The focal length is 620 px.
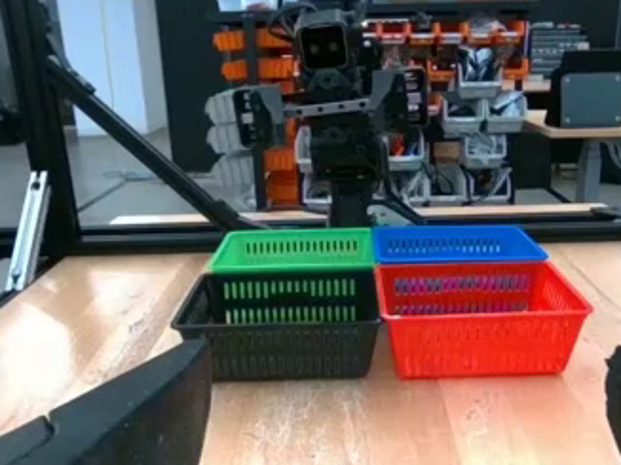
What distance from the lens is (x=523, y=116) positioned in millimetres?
2184

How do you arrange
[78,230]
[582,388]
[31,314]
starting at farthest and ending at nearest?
[78,230]
[31,314]
[582,388]

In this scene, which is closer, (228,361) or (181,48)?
(228,361)

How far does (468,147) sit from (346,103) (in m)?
1.76

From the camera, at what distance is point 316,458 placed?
0.37 meters

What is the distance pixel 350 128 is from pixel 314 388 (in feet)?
0.90

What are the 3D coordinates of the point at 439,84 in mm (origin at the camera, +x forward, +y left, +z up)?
(2235, -472, 535)

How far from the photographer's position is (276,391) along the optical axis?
0.45 m

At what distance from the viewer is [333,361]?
44.6cm

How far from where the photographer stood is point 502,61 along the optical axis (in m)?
2.21

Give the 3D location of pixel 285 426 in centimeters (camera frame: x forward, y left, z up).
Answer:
(40.3, 1.6, -12.8)

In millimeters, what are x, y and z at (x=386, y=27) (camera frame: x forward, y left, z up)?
(2280, -283, 750)

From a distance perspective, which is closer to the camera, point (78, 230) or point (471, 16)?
point (78, 230)

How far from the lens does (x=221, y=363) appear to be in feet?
1.48

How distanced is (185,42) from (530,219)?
3.83 m

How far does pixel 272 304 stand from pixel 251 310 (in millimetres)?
19

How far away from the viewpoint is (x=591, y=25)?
4.04 metres

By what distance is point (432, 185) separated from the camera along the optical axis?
2369mm

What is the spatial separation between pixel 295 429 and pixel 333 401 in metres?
0.04

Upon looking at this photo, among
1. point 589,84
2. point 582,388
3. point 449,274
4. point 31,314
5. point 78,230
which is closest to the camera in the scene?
point 582,388

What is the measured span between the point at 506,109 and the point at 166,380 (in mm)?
2281

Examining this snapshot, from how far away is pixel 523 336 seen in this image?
16.78 inches

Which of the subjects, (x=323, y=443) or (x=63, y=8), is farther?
(x=63, y=8)
